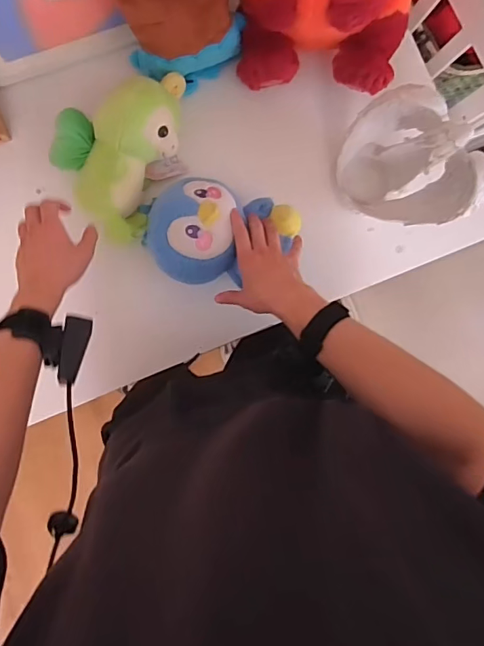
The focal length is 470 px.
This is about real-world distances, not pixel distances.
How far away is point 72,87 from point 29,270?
0.367 metres

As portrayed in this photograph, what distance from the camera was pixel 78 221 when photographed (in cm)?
59.5

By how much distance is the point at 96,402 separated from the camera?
2.712 ft

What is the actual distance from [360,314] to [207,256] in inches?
23.19

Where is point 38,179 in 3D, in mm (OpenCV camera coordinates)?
(-347, -244, 739)

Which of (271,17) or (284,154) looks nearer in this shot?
(271,17)

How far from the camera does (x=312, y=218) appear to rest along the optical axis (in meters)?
0.825

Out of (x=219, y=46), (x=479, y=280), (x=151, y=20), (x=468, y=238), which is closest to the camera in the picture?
(x=151, y=20)

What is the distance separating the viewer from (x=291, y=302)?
563 mm

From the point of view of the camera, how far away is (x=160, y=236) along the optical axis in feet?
2.078

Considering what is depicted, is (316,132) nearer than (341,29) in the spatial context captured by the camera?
No

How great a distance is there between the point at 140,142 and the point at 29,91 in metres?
0.243

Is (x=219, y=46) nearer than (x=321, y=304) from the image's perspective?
No

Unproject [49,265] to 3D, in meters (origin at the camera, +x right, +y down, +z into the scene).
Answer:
(-0.228, -0.070, 0.535)

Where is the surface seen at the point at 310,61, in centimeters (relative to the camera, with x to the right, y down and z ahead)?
(11.0, -41.8, 69.5)

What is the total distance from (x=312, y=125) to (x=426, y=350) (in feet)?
2.118

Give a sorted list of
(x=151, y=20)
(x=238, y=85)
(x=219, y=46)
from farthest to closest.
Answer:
(x=238, y=85) → (x=219, y=46) → (x=151, y=20)

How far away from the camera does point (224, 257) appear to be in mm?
643

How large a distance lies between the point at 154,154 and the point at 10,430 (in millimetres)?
398

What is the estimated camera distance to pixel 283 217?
0.695 m

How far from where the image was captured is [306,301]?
0.558 m

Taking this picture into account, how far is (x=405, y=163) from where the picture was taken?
0.717 metres

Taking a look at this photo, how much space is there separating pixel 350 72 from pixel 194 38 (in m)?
0.236
